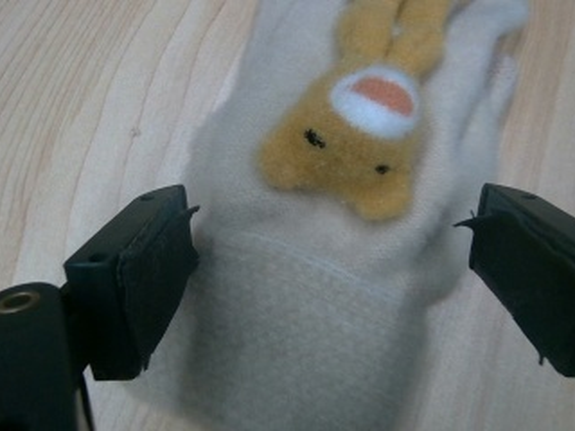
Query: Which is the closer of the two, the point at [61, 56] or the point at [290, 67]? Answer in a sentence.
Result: The nearer to the camera, of the point at [61, 56] and the point at [290, 67], is the point at [290, 67].
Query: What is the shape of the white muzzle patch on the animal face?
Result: The white patch is a rounded oval.
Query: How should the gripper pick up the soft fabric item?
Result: It should pinch a fold of the fabric gently and lift slowly, so the cloth and its fuzzy decoration aren't pulled or torn.
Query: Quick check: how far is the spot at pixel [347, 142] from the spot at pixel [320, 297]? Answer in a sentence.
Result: The direct distance between the spot at pixel [347, 142] and the spot at pixel [320, 297] works out to 4 cm.
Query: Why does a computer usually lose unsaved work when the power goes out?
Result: Unsaved work is usually held in RAM, which loses its contents without power.
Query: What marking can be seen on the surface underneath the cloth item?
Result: The surface has a light wood grain pattern with thin streaks.
